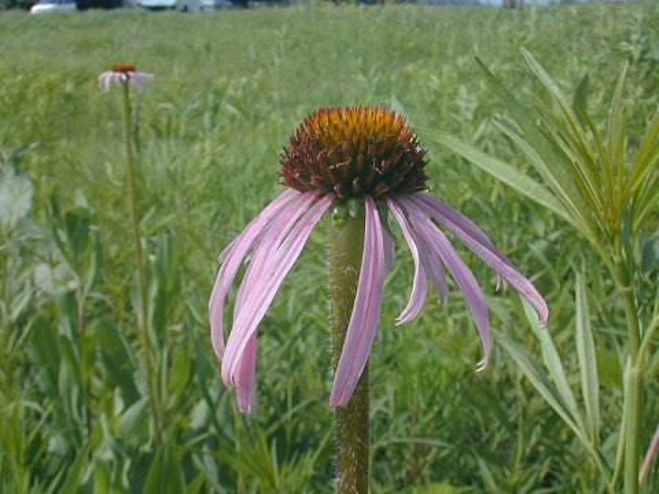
**Question:** Okay, and how long is the pale purple ray petal at (363, 309), in cm? A rough figure will do. Just the number.
**Answer:** 4

**Question:** depth of the orange spiny disc floret at (354, 154)
Give it in cm. A rough figure will do. Just the number.
**Answer:** 29

**Question:** Need the orange spiny disc floret at (354, 154)'s length. Give it in cm. A rough figure will do. Just the number.
**Answer:** 3

